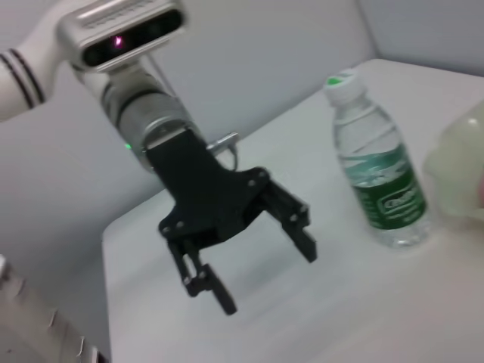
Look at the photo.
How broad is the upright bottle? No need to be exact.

About 6 cm.

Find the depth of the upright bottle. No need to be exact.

About 40 cm.

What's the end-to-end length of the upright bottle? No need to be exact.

About 18 cm.

